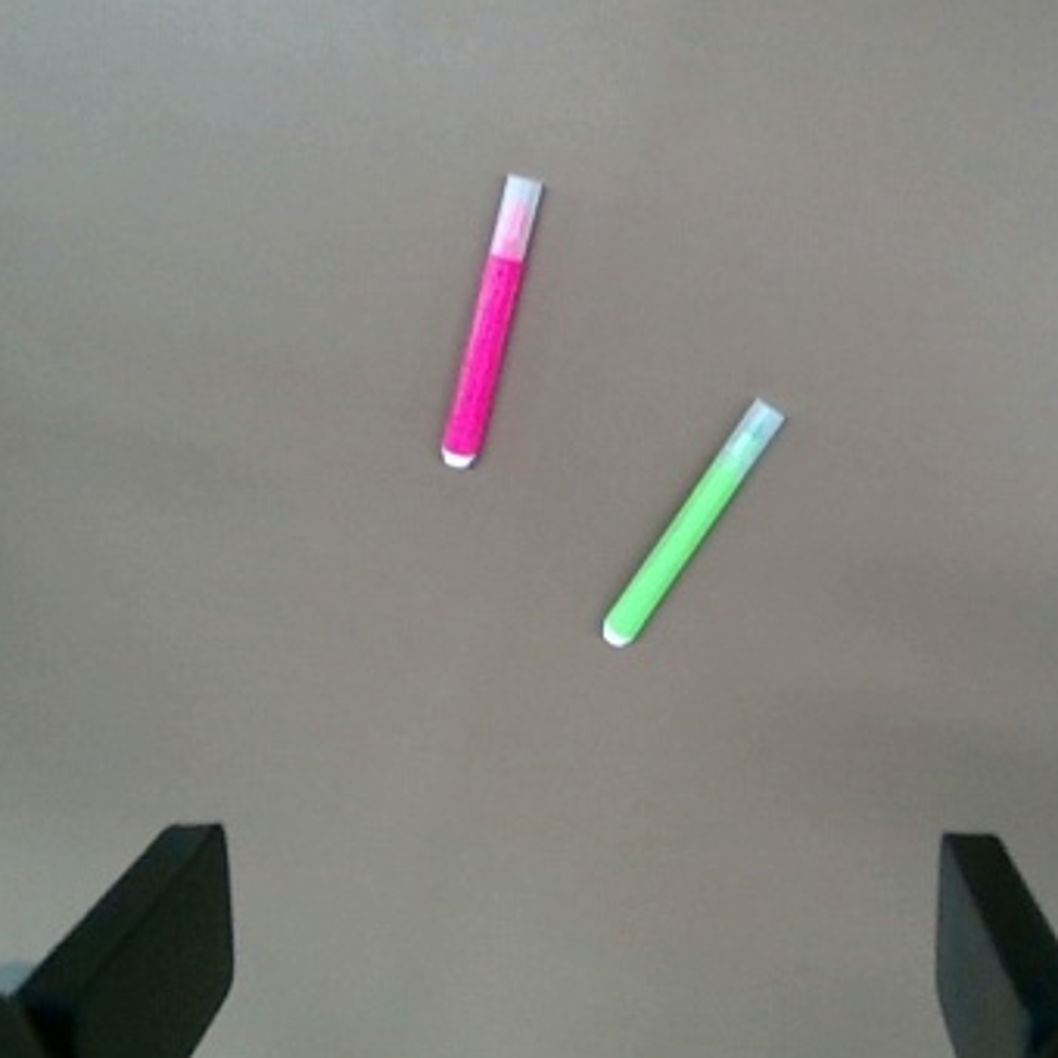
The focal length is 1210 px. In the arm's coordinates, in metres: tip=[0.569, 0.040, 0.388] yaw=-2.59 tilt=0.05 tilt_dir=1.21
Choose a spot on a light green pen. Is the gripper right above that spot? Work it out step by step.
Light green pen: pixel (720, 480)
Where the gripper would land: (679, 429)
Error right in the picture ≈ 0.019 m
Error up in the picture ≈ -0.022 m
Picture right, in the arm's axes = (cos(yaw), sin(yaw)) = (cos(-2.59), sin(-2.59)) = (-0.852, -0.524)
Picture up, in the arm's axes = (-sin(yaw), cos(yaw)) = (0.524, -0.852)
Move = error right × picture right + error up × picture up = 0.019 × (-0.852, -0.524) + (-0.022) × (0.524, -0.852) = (-0.028, 0.009) m
New position = tip + move = (0.569, 0.040) + (-0.028, 0.009) = (0.541, 0.049) m
Length of the move = √((-0.028)² + 0.009²) = 0.029 m
Lined up (within 0.02 m)? 0.029 ≥ 0.02, so no
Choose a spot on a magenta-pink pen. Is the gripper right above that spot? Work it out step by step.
Magenta-pink pen: pixel (465, 434)
Where the gripper would land: (679, 429)
Error right in the picture ≈ -0.097 m
Error up in the picture ≈ 0.000 m
Picture right, in the arm's axes = (cos(yaw), sin(yaw)) = (cos(-2.59), sin(-2.59)) = (-0.852, -0.524)
Picture up, in the arm's axes = (-sin(yaw), cos(yaw)) = (0.524, -0.852)
Move = error right × picture right + error up × picture up = -0.097 × (-0.852, -0.524) + 0.000 × (0.524, -0.852) = (0.083, 0.051) m
New position = tip + move = (0.569, 0.040) + (0.083, 0.051) = (0.652, 0.091) m
Length of the move = √(0.083² + 0.051²) = 0.097 m
Lined up (within 0.02 m)? 0.097 ≥ 0.02, so no
